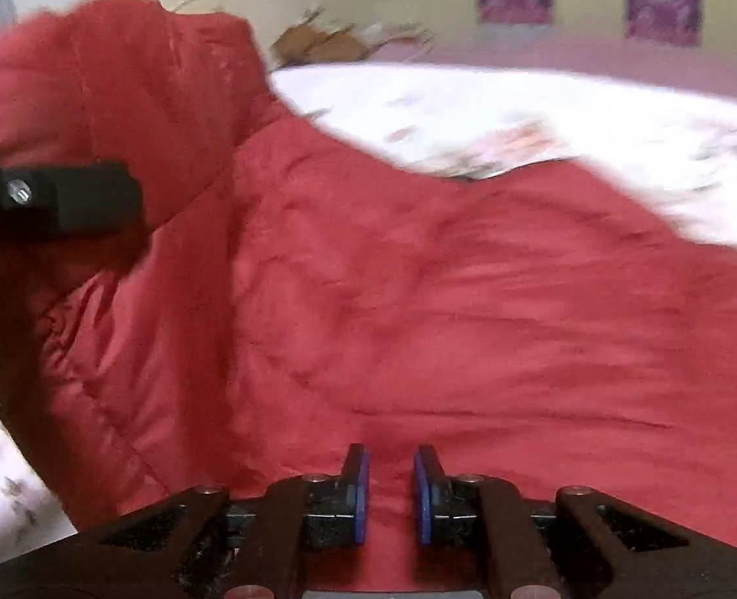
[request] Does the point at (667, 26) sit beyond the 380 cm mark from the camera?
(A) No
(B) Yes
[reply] (A)
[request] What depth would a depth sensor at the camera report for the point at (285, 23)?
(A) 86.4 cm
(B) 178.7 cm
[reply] (B)
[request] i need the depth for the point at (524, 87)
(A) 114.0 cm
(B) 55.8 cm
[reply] (B)
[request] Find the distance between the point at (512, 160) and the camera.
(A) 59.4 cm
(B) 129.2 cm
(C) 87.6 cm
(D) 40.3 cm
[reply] (D)
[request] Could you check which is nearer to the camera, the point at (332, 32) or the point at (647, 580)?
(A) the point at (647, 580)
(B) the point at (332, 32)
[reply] (A)
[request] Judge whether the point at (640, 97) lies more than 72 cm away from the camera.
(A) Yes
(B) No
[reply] (B)
